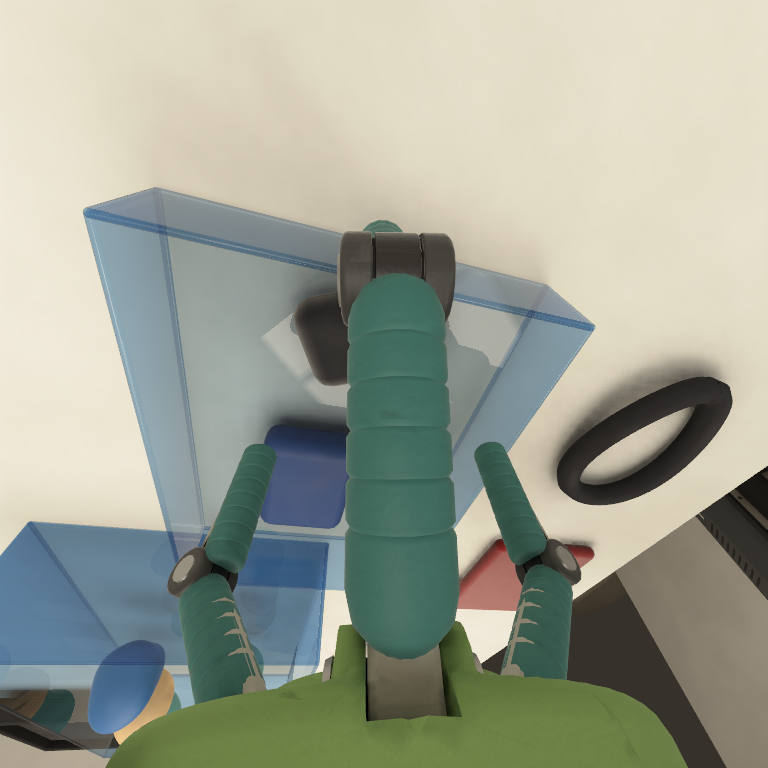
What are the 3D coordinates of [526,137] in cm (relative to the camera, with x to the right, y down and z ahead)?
(5.6, -9.6, 13.0)

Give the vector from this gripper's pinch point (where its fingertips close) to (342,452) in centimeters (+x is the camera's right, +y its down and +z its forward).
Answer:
(-2.3, 3.5, 7.1)

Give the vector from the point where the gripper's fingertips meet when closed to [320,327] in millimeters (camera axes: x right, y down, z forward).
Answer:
(-26, -31, 17)

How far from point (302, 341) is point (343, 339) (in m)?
0.020

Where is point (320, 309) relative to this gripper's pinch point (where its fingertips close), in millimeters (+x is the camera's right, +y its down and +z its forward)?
(-26, -39, 16)

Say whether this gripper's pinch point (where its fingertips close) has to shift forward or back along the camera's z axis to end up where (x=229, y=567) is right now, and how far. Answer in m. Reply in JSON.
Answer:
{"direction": "back", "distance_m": 0.024}

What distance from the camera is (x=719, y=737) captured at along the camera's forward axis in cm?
156.8

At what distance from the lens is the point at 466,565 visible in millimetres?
357

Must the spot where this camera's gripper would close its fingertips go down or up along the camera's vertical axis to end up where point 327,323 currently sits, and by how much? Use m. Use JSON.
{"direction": "up", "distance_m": 0.033}

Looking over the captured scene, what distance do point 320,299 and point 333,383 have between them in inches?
1.67

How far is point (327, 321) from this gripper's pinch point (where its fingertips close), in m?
0.044

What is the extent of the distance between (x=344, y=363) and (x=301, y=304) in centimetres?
3.3

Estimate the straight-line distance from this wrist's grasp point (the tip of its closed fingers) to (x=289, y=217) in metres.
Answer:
0.087

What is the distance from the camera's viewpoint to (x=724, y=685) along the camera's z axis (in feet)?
5.187

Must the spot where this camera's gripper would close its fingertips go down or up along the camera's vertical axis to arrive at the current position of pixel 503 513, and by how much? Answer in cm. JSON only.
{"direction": "down", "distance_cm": 4.1}

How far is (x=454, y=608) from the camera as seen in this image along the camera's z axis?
3.7 centimetres

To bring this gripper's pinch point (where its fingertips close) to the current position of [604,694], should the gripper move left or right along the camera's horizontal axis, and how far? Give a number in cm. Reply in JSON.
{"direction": "right", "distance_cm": 2.7}

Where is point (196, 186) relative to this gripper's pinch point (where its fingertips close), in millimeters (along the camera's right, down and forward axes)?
(-73, -86, 3)

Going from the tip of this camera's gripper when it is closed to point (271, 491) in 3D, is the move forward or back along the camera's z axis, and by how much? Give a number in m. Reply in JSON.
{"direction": "forward", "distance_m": 0.085}

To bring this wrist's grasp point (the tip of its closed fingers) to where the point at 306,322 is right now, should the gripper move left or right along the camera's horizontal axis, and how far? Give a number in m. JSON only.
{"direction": "left", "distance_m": 0.032}
